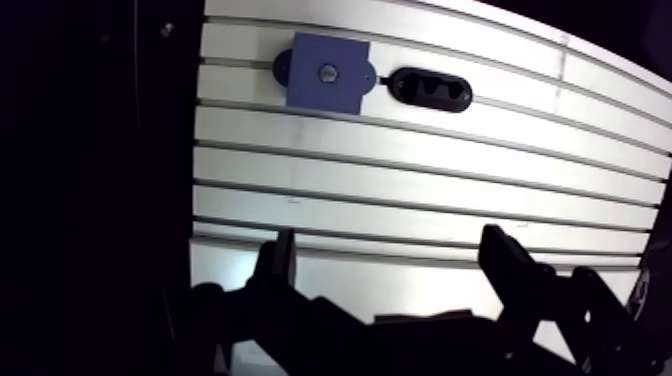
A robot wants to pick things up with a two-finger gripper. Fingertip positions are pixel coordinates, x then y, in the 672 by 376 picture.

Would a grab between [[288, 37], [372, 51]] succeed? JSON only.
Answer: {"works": true}

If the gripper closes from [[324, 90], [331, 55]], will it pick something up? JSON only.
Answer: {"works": false, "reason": "too_narrow"}

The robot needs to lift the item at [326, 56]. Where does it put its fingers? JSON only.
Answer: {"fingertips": [[284, 67], [368, 78]]}

